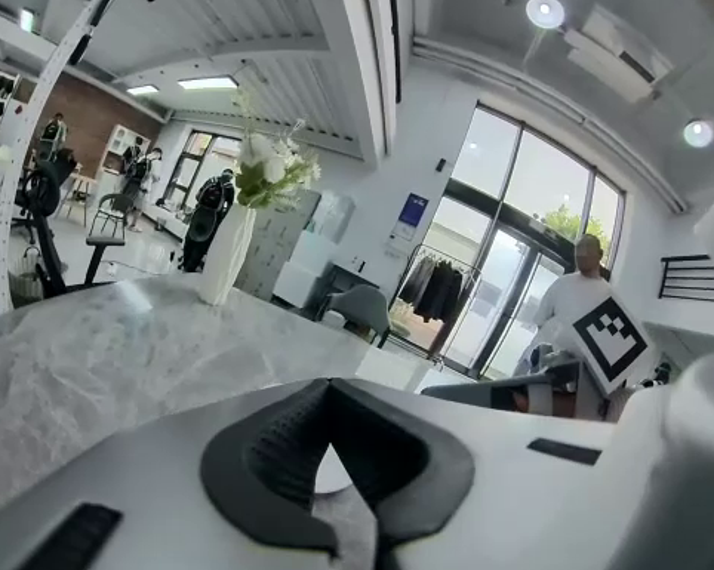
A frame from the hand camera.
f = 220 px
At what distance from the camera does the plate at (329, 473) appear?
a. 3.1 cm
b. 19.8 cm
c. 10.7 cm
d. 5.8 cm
b.
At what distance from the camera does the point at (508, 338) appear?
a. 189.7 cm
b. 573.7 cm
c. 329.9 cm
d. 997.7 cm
c.
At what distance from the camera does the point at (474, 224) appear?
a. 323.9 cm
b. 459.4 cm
a.
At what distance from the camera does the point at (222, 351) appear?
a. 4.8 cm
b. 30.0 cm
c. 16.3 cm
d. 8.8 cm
b.
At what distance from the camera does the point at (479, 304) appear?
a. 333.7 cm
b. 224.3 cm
a.
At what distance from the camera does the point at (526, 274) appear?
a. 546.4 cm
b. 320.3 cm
b.
